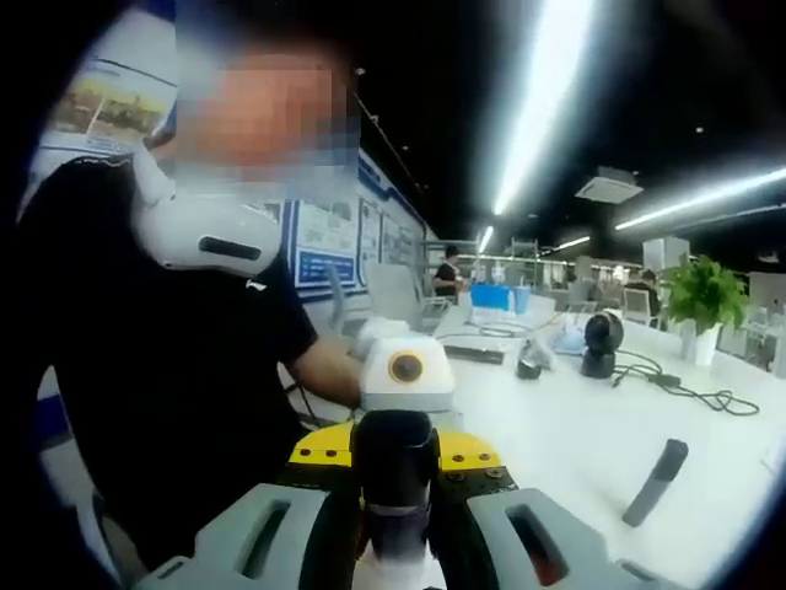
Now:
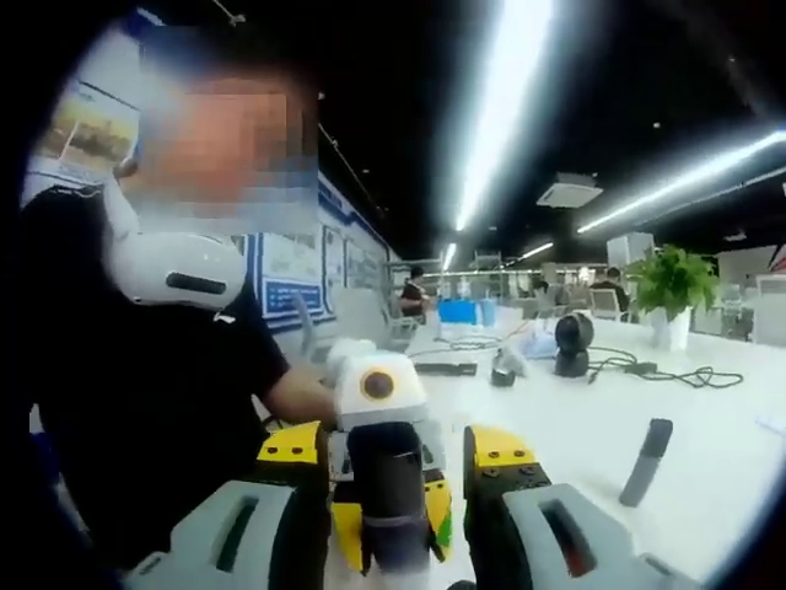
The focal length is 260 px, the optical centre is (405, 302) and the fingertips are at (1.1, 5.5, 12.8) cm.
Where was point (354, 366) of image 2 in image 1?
[384, 348]
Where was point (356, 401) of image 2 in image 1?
[383, 382]
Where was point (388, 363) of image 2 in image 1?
[418, 346]
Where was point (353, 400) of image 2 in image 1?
[379, 380]
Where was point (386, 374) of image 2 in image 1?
[415, 357]
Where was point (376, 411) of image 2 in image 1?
[402, 394]
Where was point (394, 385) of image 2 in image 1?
[423, 369]
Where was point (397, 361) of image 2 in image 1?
[427, 346]
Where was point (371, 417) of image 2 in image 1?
[396, 400]
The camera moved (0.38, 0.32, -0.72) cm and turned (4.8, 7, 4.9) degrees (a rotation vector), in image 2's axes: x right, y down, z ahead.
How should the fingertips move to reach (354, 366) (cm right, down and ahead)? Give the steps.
Match in image 1: (384, 348)
Lens distortion: small
Without the rotation = (384, 348) rotated by (-4.8, -7, -4.9) degrees = (356, 375)
Shift in y = 375 − 366 = 9 px, too small to triangulate
Estimated depth ≈ 18.8 cm
Right of the camera ≈ -3.8 cm
Down from the camera ≈ 4.8 cm
Offset = (right, down, depth) − fingertips = (-3.8, 4.8, 18.8) − (1.1, 5.5, 12.8) = (-4.9, -0.7, 6.0) cm
If I closed now, would that point be between the fingertips? no
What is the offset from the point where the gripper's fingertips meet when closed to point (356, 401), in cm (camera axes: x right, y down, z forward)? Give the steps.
Match in image 1: (383, 382)
Lens distortion: too large to triangulate
Estimated depth ≈ 18.6 cm
Right of the camera ≈ -3.7 cm
Down from the camera ≈ 7.6 cm
Offset = (right, down, depth) − fingertips = (-3.7, 7.6, 18.6) − (1.1, 5.5, 12.8) = (-4.8, 2.1, 5.8) cm
If I closed now, would that point be between the fingertips? no
